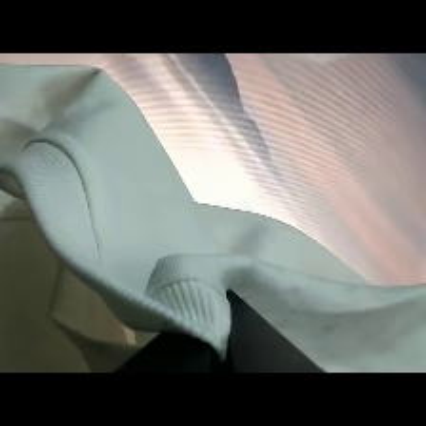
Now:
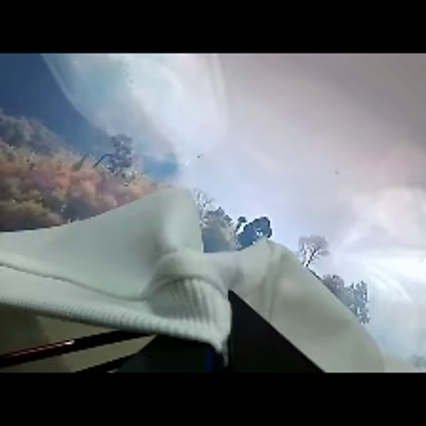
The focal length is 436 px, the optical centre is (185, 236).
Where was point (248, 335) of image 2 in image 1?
on the gripper
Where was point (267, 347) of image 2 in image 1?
on the gripper
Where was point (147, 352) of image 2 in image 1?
on the gripper
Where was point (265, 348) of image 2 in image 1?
on the gripper
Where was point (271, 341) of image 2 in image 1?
on the gripper
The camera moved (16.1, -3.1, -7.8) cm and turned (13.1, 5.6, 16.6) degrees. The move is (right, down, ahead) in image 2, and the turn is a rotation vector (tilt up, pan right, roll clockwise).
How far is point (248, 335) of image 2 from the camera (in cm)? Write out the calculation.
Same point in image 1: it moves with the camera, so can't triangulate
Depth by eye ≈ 12.4 cm
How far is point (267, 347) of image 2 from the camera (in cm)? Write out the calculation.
Same point in image 1: it moves with the camera, so can't triangulate
Depth by eye ≈ 11.6 cm
